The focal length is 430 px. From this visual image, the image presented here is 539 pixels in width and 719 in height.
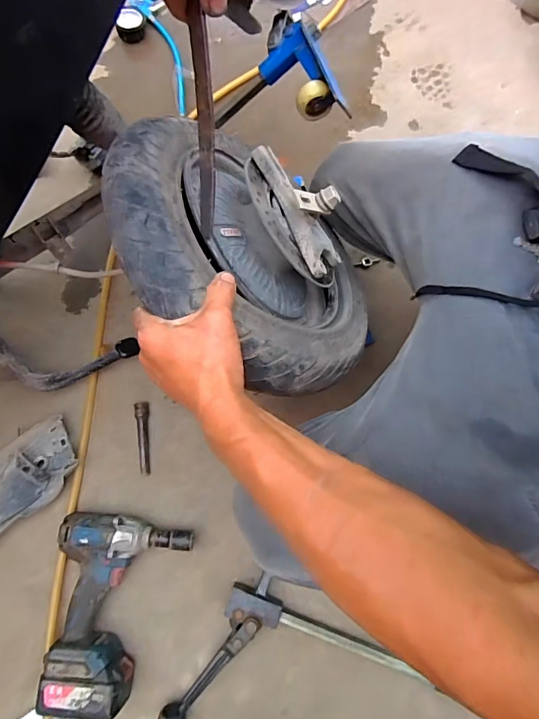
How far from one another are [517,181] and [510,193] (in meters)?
0.015

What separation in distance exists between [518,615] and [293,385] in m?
0.257

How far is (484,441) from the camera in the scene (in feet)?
1.337

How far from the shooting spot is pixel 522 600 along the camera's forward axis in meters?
0.238

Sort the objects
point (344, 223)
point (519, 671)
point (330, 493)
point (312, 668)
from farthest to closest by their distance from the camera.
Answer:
point (312, 668) → point (344, 223) → point (330, 493) → point (519, 671)

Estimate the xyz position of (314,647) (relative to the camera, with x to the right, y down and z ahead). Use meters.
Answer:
(0.068, 0.427, 0.680)

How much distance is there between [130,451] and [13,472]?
0.645ft

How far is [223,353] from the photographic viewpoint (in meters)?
0.348

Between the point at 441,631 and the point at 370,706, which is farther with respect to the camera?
the point at 370,706

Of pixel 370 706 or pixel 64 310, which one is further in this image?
pixel 64 310

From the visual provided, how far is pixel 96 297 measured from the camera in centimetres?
82.2

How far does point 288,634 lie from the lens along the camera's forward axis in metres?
0.671

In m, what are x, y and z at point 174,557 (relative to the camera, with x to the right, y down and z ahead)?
(-0.150, 0.307, 0.697)

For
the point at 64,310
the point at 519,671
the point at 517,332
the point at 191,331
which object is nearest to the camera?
the point at 519,671

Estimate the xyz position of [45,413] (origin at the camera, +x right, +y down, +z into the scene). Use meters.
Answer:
(-0.399, 0.091, 0.762)

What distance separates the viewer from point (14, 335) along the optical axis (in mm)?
820

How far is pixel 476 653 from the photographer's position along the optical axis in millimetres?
223

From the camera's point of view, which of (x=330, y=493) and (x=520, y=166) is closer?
(x=330, y=493)

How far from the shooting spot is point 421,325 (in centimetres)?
47.3

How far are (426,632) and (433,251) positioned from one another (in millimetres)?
395

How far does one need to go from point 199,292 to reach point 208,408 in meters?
0.108

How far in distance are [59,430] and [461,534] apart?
2.181 feet

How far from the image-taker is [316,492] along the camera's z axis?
28.7 cm
